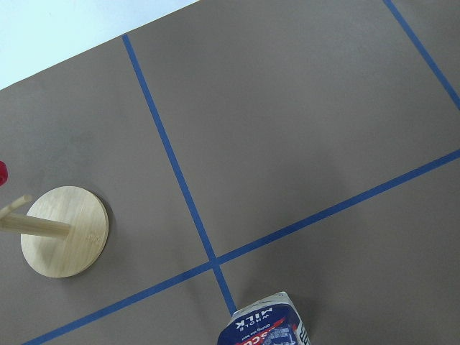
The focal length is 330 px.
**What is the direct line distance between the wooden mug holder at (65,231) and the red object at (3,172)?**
8.6 inches.

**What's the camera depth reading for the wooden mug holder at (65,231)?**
18.1 inches.

